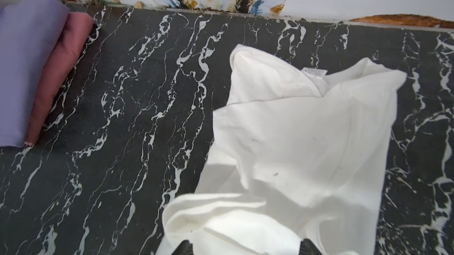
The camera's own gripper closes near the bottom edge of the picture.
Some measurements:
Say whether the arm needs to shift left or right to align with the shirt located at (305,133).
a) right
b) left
a)
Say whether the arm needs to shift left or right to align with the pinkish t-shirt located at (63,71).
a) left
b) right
a)
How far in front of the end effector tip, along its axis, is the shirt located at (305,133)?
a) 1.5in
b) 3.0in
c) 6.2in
c)
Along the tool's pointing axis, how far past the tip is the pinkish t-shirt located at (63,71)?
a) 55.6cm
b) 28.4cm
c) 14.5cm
b)
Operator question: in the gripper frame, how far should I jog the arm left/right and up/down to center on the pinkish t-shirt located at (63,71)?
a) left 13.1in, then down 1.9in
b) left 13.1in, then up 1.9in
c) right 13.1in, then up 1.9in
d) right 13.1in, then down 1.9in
b)
